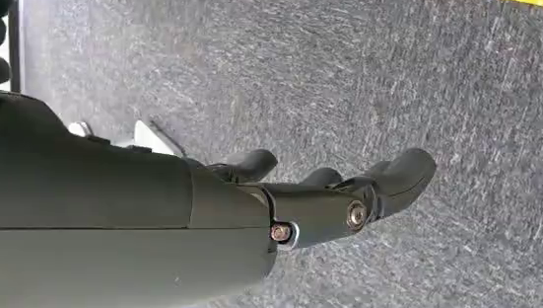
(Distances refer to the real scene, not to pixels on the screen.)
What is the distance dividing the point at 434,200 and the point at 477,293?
14.8 centimetres

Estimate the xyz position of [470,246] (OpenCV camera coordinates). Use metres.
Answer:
(0.294, 0.137, 0.612)

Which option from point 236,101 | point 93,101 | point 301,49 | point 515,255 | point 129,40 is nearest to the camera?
point 515,255

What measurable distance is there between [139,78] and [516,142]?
1.102 m

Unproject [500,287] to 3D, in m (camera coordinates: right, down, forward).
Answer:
(0.325, 0.191, 0.588)

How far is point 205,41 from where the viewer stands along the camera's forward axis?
1036 millimetres

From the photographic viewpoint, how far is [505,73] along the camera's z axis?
52.7 centimetres

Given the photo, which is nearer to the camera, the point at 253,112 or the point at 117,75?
the point at 253,112

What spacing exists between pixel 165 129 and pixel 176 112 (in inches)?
3.73

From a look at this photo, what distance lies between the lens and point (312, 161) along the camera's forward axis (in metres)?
0.829

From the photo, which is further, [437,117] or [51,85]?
[51,85]

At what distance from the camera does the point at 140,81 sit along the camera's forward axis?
1.330 metres

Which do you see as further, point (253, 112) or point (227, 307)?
point (227, 307)

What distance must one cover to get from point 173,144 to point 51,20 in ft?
3.498

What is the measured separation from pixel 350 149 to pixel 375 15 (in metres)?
0.235

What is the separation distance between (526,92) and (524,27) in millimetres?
83

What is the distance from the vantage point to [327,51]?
75.1 centimetres

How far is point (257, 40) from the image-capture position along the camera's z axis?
889 mm

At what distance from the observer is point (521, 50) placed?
1.658 ft

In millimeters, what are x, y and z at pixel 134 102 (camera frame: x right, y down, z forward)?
(-428, -166, 1386)

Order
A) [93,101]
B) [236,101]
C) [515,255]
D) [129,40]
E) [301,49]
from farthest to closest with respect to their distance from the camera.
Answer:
[93,101] → [129,40] → [236,101] → [301,49] → [515,255]

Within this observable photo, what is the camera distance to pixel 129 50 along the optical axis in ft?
4.449

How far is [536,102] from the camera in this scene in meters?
0.504
